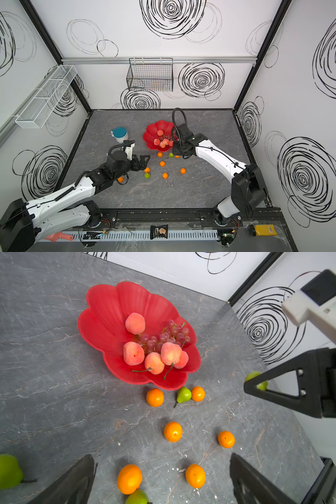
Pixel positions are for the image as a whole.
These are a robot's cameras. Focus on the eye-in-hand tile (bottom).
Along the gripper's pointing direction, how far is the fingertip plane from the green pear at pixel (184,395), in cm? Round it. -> 18cm
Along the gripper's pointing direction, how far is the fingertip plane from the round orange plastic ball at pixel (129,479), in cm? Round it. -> 5cm
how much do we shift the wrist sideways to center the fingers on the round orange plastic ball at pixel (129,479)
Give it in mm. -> 41mm to the left
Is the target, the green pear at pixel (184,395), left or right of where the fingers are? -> Right
